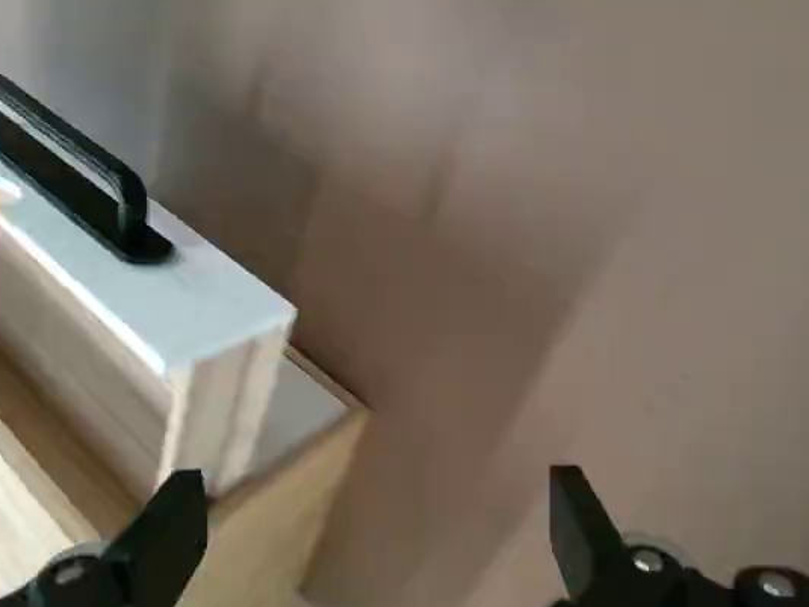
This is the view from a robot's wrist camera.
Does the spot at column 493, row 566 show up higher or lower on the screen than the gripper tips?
lower
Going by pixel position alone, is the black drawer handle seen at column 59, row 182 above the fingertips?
yes
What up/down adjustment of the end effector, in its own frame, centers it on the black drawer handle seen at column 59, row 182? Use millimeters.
up 80 millimeters
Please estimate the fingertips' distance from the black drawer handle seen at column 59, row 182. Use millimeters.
266 millimeters
